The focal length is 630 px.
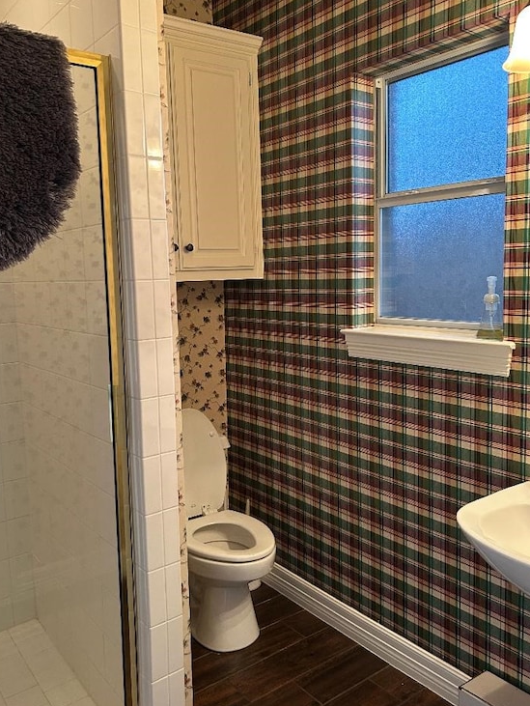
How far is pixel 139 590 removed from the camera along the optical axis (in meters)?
1.76

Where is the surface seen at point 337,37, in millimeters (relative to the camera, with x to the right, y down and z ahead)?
(270, -1176, 2293)

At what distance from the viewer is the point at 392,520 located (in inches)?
90.6

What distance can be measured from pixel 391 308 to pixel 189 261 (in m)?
0.82

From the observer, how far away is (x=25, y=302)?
213 cm

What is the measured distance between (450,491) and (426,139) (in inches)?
48.4

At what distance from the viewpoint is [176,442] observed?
69.2 inches

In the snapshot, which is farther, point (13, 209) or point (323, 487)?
point (323, 487)

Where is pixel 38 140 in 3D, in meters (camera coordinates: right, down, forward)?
(-0.54, -0.50, 1.46)

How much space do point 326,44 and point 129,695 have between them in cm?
229

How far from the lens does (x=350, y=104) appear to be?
2278mm

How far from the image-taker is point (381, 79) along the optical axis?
232cm

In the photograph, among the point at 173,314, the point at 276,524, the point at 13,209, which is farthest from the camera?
the point at 276,524

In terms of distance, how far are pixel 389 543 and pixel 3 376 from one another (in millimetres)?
1556

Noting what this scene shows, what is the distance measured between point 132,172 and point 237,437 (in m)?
1.71

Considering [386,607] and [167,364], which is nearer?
[167,364]

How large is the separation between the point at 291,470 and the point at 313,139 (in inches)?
54.9

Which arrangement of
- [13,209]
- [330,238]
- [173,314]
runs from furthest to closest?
[330,238]
[173,314]
[13,209]

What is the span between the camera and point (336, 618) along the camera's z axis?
2558mm

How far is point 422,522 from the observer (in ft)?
7.17

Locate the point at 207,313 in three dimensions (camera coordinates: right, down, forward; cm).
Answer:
(-28, -19, 298)

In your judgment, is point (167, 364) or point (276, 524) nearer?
point (167, 364)

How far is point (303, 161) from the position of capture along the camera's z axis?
8.25 feet
